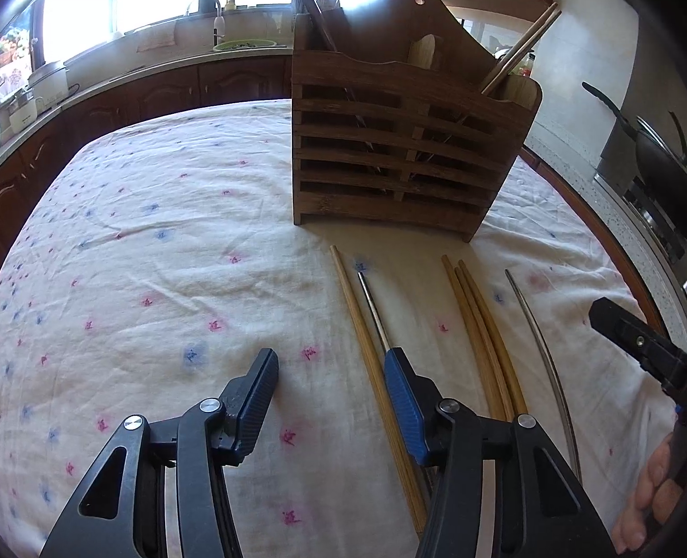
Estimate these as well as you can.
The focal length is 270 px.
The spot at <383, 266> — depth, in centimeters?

Approx. 16.9 centimeters

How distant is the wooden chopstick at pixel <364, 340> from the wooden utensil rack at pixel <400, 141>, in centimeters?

Approx. 11.1 centimeters

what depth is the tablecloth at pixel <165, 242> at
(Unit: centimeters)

Approx. 15.5 centimeters

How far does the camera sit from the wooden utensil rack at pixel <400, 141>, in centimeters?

Approx. 13.9 centimeters

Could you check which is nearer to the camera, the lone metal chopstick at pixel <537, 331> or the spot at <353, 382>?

The spot at <353, 382>

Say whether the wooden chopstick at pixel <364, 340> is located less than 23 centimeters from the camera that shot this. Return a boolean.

True

